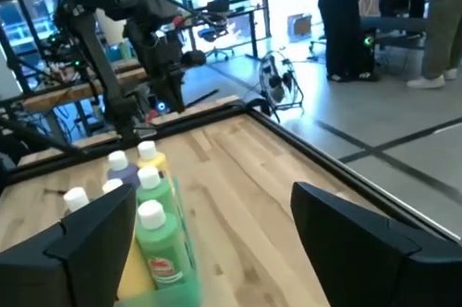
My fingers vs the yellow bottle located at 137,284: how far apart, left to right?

7.7 cm left.

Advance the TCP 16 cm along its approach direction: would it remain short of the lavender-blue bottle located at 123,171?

Yes.

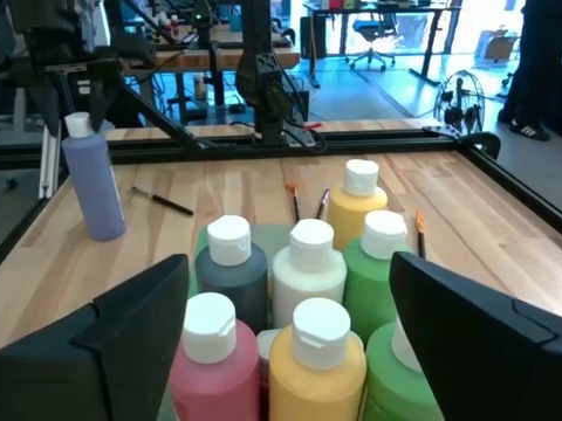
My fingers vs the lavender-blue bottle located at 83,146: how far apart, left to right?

21.5 cm left.

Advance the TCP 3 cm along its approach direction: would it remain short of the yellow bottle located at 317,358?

Yes.

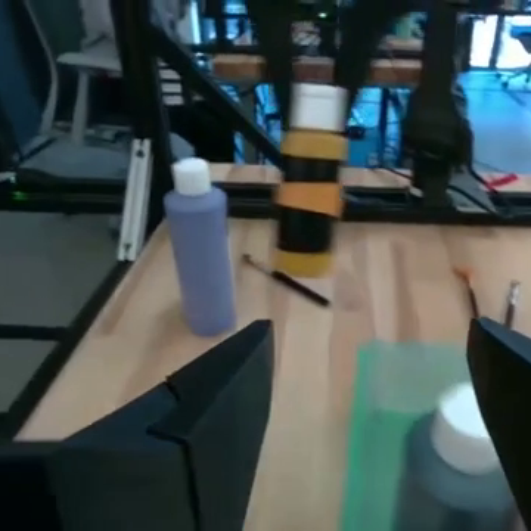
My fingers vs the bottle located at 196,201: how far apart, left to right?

12.3 cm left.

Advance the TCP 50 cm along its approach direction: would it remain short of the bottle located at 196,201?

No.

